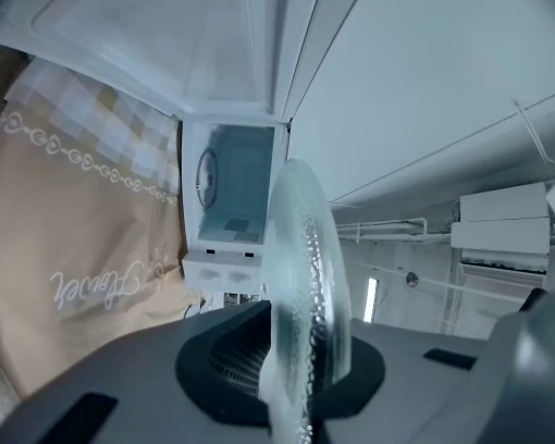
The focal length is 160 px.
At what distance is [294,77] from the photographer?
0.147 m

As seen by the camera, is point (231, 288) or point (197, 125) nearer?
point (197, 125)

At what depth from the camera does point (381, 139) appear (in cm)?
91.2

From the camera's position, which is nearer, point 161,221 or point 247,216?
point 161,221

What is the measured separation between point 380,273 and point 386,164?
9.275 feet

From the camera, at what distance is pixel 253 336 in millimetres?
86

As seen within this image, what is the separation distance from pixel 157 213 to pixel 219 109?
23.0 cm

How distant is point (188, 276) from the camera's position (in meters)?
0.385

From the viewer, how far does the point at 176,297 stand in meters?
0.359

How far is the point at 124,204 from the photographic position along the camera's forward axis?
0.193 meters

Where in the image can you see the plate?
(305, 264)

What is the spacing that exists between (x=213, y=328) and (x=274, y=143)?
33.8cm

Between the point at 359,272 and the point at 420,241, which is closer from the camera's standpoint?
the point at 420,241

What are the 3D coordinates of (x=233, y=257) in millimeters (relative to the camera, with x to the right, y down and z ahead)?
(-113, 90, 406)

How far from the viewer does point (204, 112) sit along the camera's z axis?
0.265 meters

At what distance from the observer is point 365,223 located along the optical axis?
107.82 inches

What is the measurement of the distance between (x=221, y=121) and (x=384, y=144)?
1.114m

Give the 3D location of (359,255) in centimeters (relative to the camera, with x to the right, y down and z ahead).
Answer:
(215.9, 86.6, 401.1)
